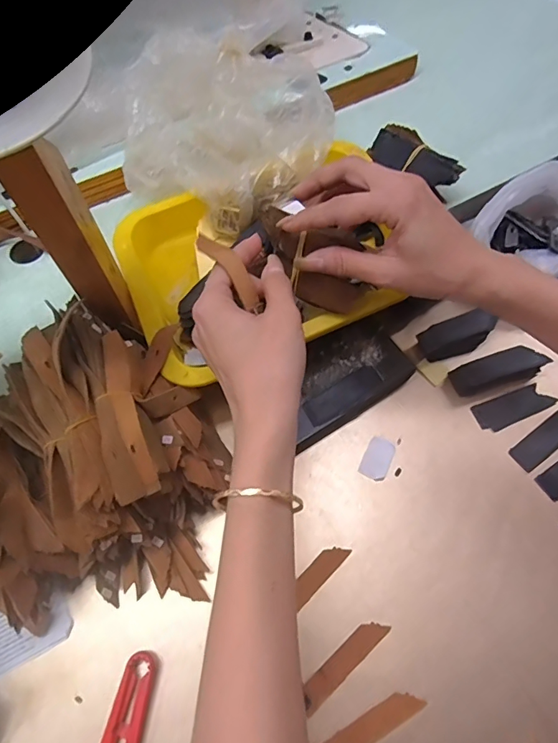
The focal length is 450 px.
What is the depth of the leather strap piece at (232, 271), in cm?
30.1
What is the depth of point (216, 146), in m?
0.401
